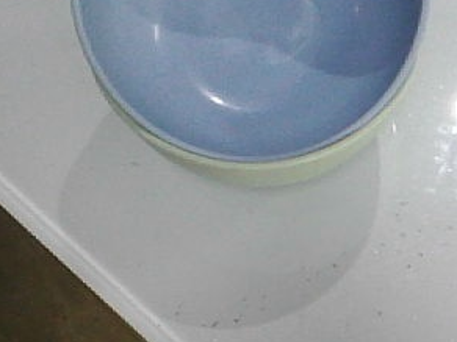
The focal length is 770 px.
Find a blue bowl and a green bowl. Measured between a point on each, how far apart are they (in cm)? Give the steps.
Blue bowl: at (246, 19), depth ≈ 35.0 cm
Green bowl: at (276, 167), depth ≈ 28.9 cm
Gap in the image plane ≈ 7.6 cm
Depth gap = 35.0 - 28.9 = 6.1 cm
Distance = √(gap in the image plane² + depth gap²) = √(7.6² + 6.1²) = 9.7 cm
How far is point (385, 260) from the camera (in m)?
0.34
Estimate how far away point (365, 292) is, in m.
0.33
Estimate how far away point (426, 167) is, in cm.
35.3
